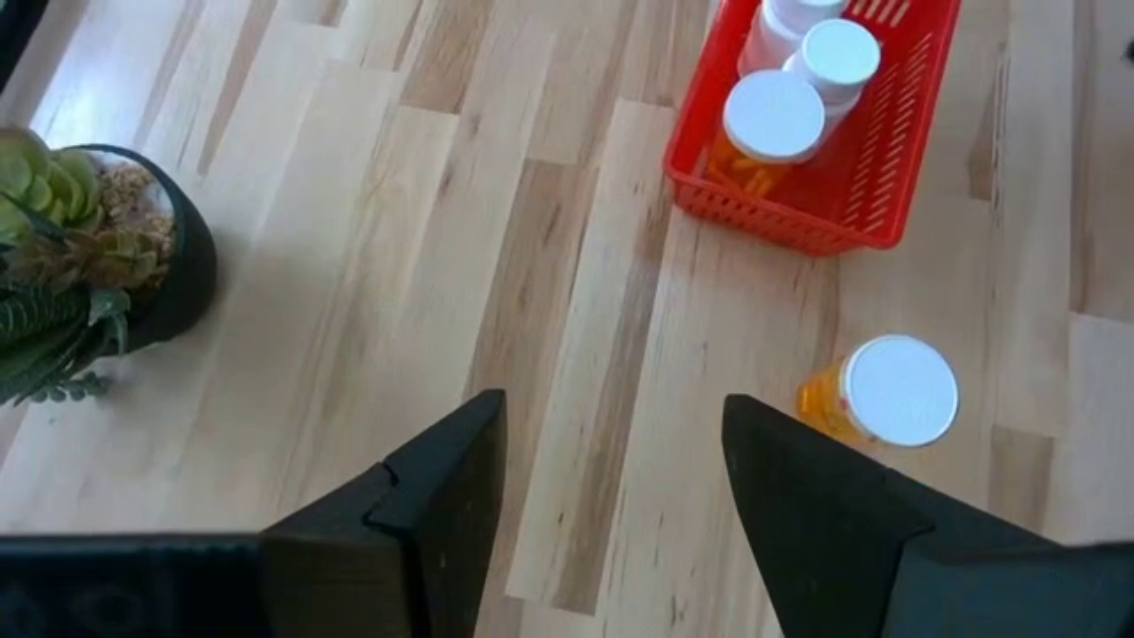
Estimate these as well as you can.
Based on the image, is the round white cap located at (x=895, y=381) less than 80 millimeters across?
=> Yes
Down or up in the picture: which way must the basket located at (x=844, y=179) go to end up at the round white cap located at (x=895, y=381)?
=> down
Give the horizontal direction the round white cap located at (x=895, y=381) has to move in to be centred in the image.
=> left
